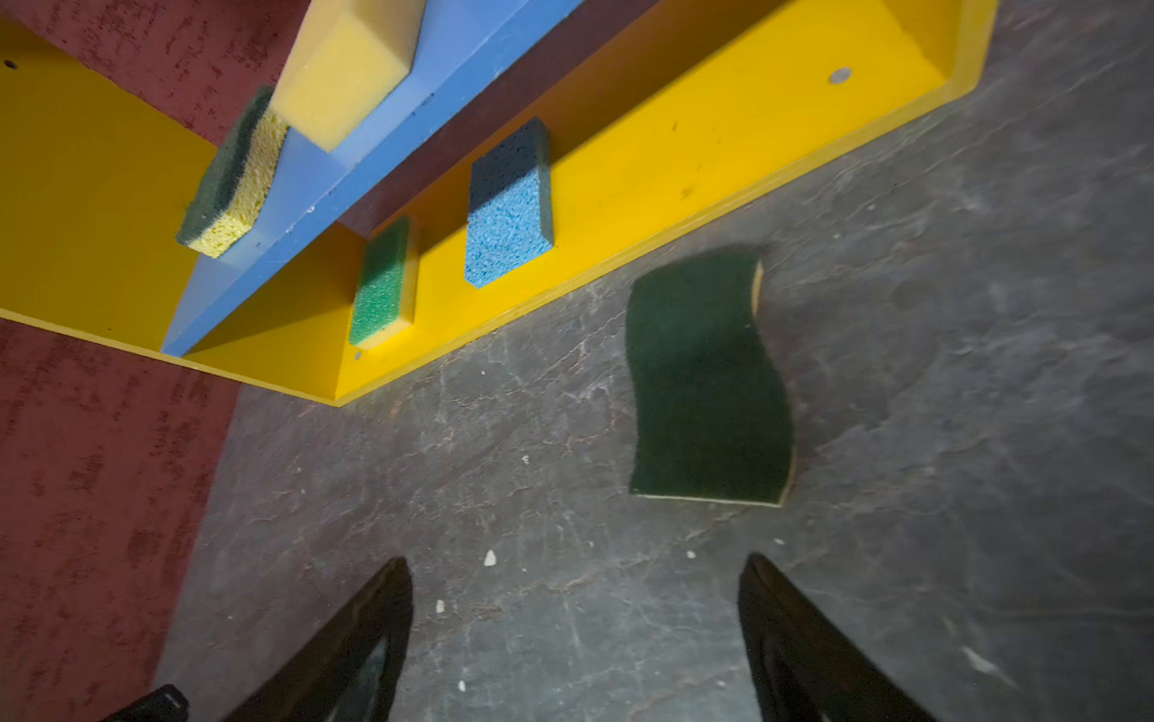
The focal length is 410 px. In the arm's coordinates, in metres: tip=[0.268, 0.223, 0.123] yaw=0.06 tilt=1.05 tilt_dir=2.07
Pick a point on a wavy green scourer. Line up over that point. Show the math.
Wavy green scourer: pixel (705, 381)
Spot straight below the gripper: (721, 568)
Error right in the image ≈ 0.011 m (as if seen from straight overhead; perspective puts the point's pixel left of the landing spot)
Error up in the image ≈ 0.072 m
Image right, in the arm's axes = (cos(yaw), sin(yaw)) = (cos(0.06), sin(0.06)) = (0.998, 0.060)
Image up, in the arm's axes = (-sin(yaw), cos(yaw)) = (-0.060, 0.998)
Move = error right * image right + error up * image up = 0.011 * (0.998, 0.060) + 0.072 * (-0.060, 0.998) = (0.007, 0.073) m
New position = tip + move = (0.268, 0.223) + (0.007, 0.073) = (0.275, 0.296) m
Length of the move = sqrt(0.007^2 + 0.073^2) = 0.073 m
Lined up before the move (within 0.02 m)? 0.073 >= 0.02, so no
